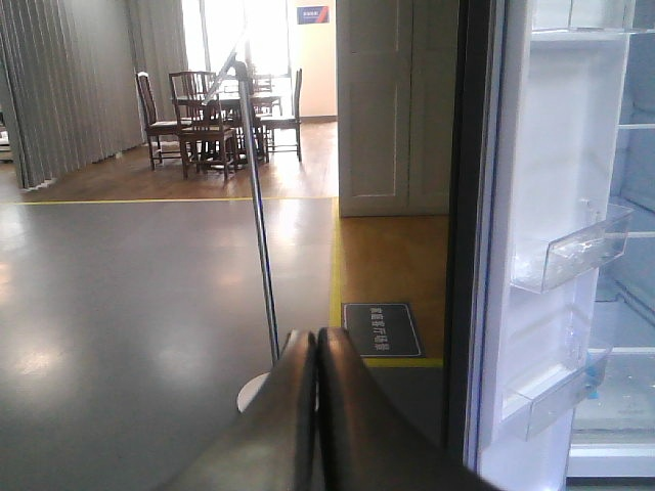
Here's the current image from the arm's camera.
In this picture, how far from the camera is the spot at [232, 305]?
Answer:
roughly 2.35 metres
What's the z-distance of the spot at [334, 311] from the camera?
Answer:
roughly 2.25 metres
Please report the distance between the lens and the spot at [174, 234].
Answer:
roughly 3.41 metres
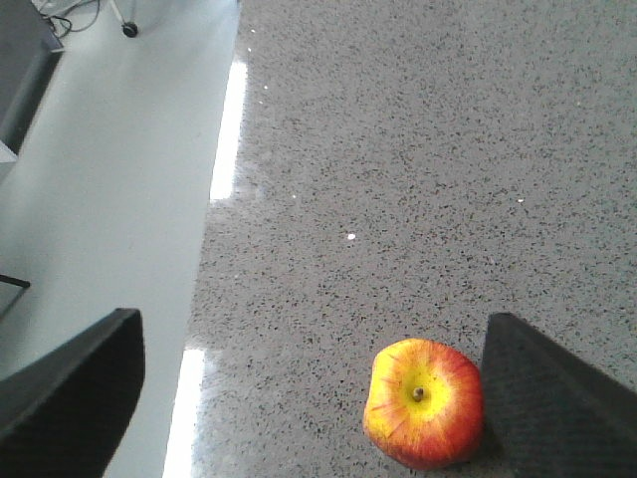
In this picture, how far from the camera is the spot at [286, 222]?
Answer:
roughly 0.42 metres
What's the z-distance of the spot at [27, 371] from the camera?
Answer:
roughly 0.09 metres
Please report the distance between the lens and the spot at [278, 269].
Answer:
roughly 0.39 metres
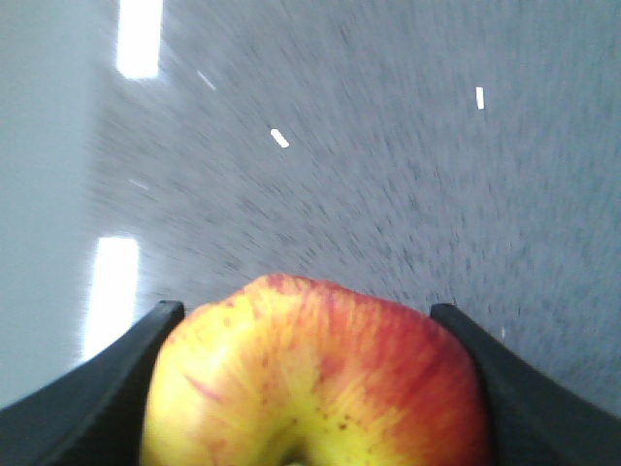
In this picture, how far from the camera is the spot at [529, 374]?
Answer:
roughly 0.09 metres
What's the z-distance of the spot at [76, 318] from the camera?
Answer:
roughly 0.30 metres
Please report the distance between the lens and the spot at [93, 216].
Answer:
roughly 0.32 metres
